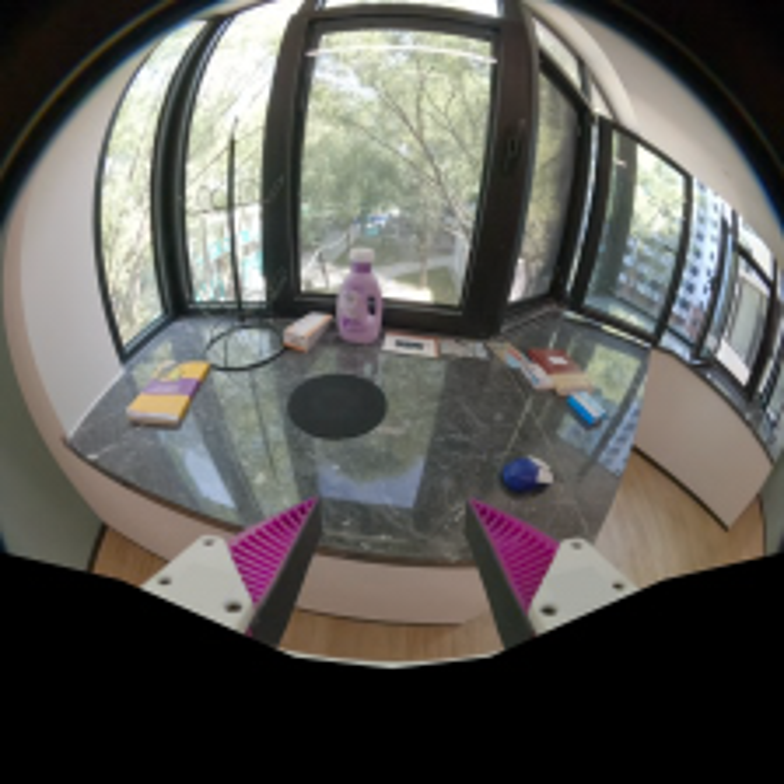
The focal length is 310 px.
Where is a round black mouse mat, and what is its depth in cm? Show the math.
Pixel: (337, 407)
Opposite edges: (288, 407), (386, 407)
Size in the image = 386 - 288 = 98 px
Actual size: about 21.6 cm
Depth = focal length * actual size / size in the image = 310 * 21.6 / 98 = 68.3 cm
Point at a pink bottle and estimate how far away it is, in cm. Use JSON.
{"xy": [358, 299], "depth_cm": 80.5}
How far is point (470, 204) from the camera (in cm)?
75.9
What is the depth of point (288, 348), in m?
0.841
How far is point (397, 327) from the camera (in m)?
0.973
